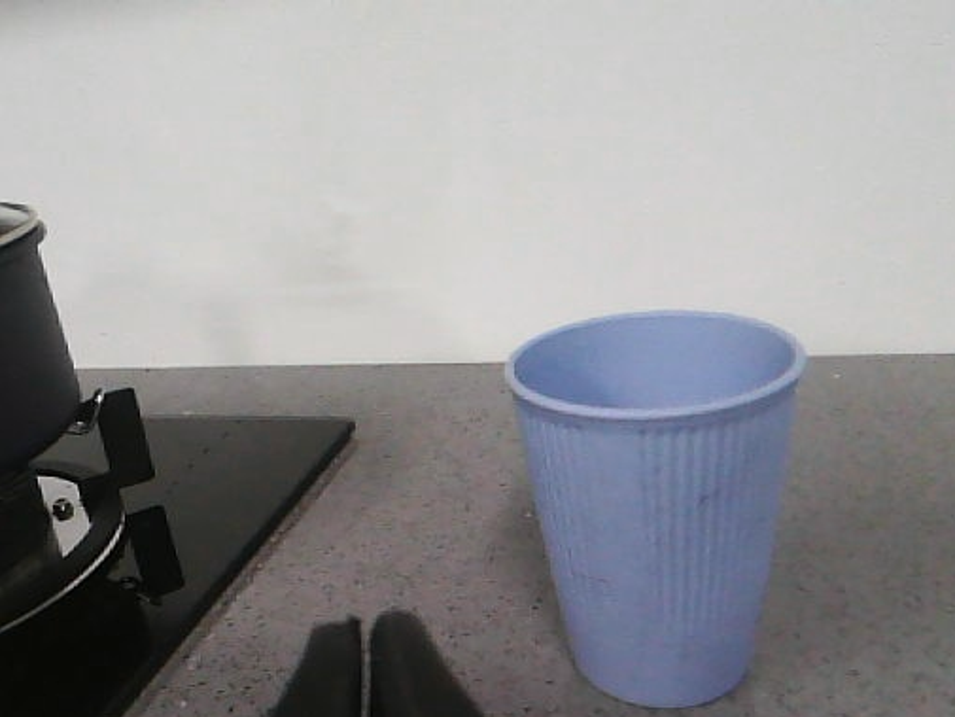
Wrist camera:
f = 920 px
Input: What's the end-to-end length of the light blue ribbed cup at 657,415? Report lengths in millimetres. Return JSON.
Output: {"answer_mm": 121}
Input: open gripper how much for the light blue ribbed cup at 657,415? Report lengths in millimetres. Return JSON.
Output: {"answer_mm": 67}
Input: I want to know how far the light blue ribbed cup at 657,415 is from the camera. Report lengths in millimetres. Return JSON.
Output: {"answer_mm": 230}
